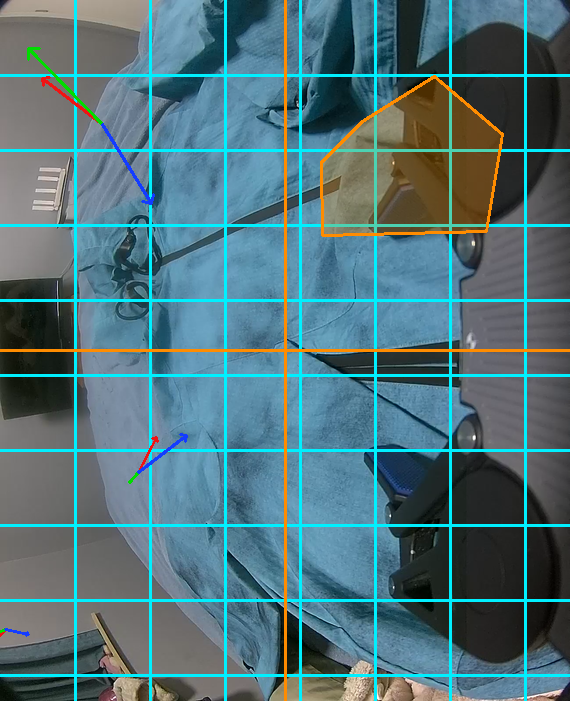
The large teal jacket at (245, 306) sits 37.3 cm from the camera.
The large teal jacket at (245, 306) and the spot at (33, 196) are 198.5 cm apart.
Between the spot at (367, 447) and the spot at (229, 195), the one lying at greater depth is the spot at (229, 195).
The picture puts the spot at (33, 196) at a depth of 134.9 cm.
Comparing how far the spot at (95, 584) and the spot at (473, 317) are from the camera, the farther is the spot at (95, 584).
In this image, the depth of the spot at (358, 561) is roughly 13.7 cm.
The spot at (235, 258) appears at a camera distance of 38.4 cm.
